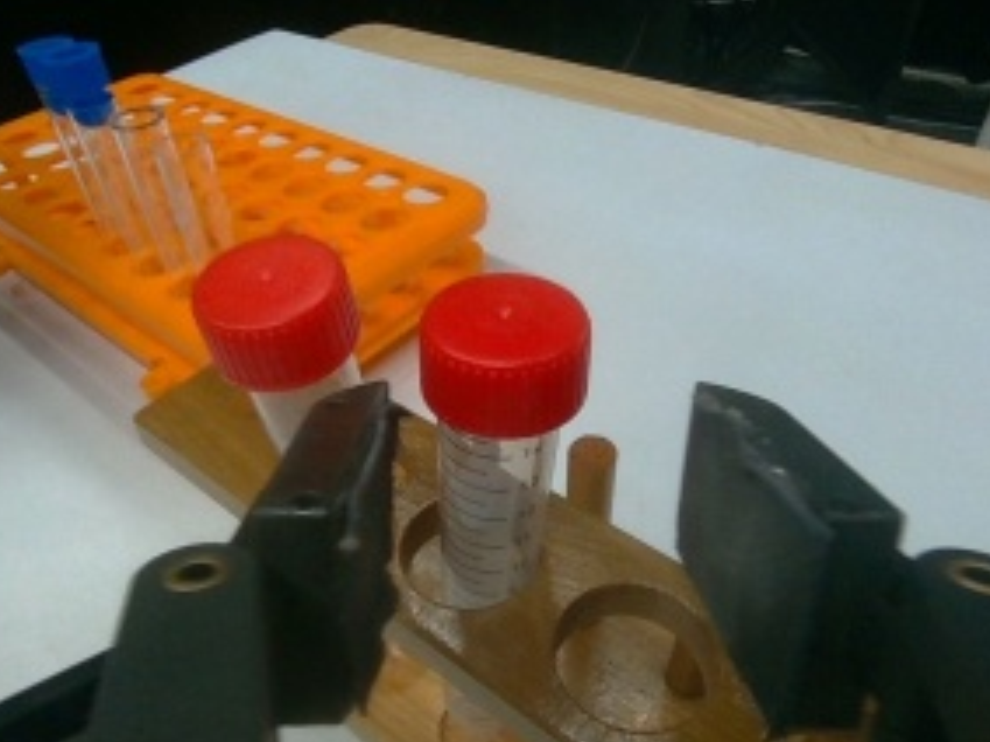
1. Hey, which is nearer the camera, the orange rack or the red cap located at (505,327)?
The red cap.
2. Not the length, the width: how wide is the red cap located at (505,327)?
0.8 inches.
